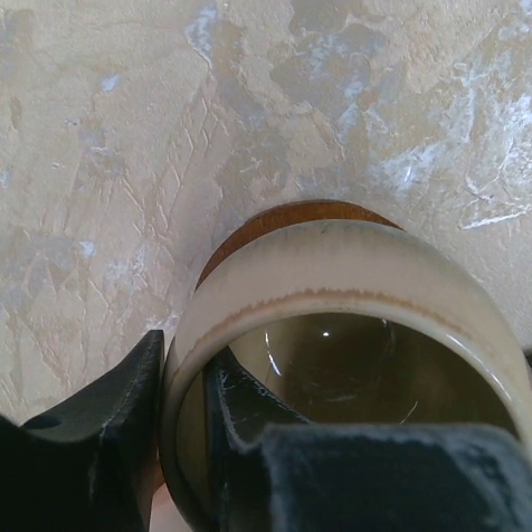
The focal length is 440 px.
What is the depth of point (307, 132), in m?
0.179
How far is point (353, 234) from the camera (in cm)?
10.9
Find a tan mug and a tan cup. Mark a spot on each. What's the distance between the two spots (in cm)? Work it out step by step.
Tan mug: pixel (312, 283), depth ≈ 9.5 cm
Tan cup: pixel (364, 268), depth ≈ 9.7 cm
Difference in the image plane ≈ 1.3 cm
Depth difference = 9.7 - 9.5 = 0.2 cm
Distance = sqrt(difference in the image plane^2 + depth difference^2) = sqrt(1.3^2 + 0.2^2) = 1.3 cm
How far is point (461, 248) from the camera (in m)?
0.175
